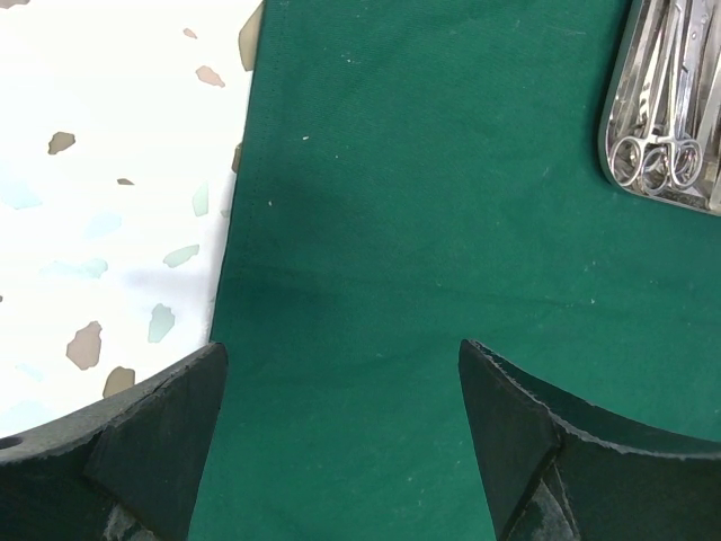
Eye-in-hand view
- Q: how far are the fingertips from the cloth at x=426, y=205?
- 9.6 centimetres
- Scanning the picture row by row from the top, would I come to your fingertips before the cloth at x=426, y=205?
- no
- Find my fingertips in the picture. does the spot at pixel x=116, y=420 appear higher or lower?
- lower
